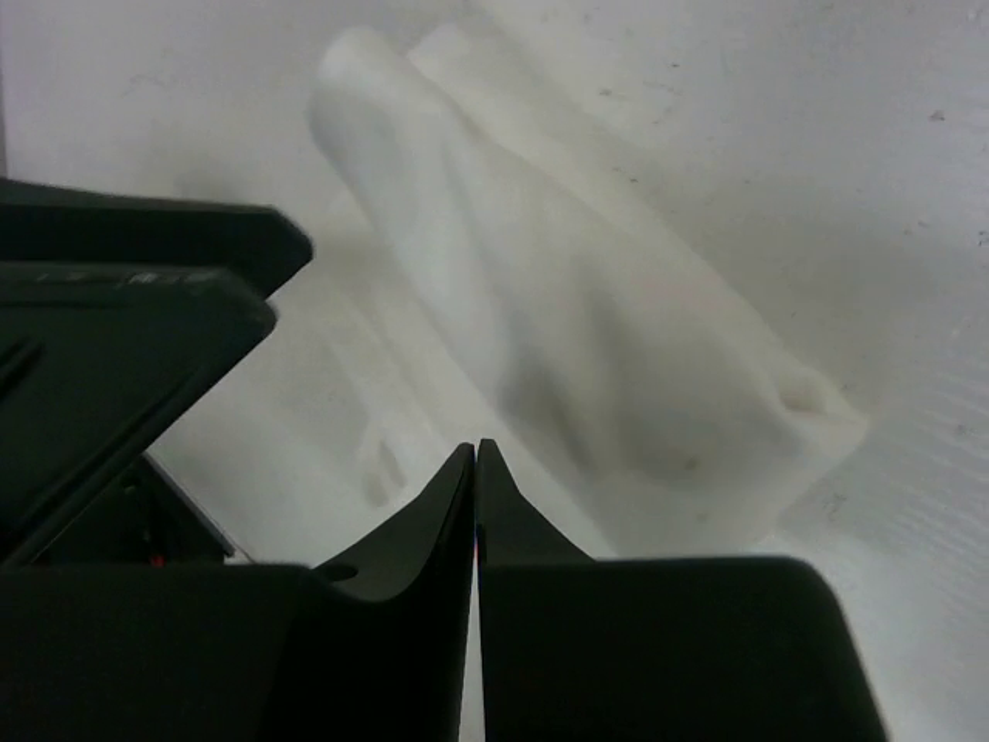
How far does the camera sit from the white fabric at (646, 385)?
17 cm

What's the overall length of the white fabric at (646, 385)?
20 cm

